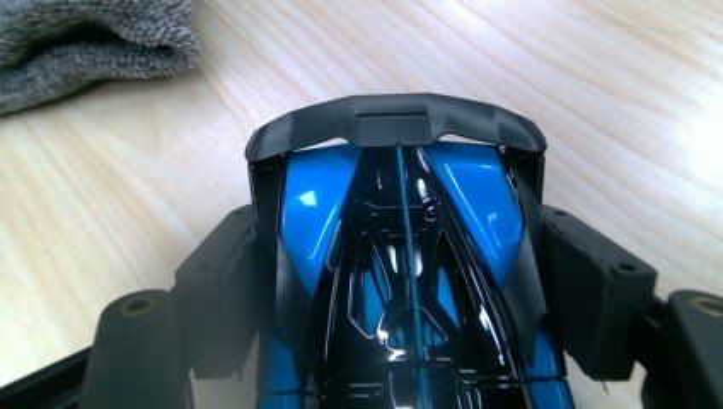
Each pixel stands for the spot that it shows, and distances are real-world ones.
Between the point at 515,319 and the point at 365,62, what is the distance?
0.358 ft

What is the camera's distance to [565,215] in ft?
0.27

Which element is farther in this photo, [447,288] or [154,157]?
[154,157]

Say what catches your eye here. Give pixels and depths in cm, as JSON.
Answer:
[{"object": "cloth", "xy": [84, 43], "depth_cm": 13.1}]

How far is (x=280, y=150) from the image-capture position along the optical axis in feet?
0.27

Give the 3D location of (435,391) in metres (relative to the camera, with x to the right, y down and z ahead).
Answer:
(0.013, 0.033, 0.064)

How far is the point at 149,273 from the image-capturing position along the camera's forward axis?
0.357ft

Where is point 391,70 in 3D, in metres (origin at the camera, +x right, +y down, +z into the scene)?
(0.012, -0.050, 0.140)

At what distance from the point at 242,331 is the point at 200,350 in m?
0.01

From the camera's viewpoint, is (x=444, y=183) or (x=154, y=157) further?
(x=154, y=157)

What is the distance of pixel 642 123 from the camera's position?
12.7 cm

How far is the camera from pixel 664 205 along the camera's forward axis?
114 mm

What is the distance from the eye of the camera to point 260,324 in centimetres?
7.5

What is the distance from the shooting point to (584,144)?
12.4cm

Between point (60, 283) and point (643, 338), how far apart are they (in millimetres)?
143

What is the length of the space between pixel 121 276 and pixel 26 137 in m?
0.07

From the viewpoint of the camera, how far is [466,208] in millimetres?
73

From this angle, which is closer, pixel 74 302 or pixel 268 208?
pixel 268 208
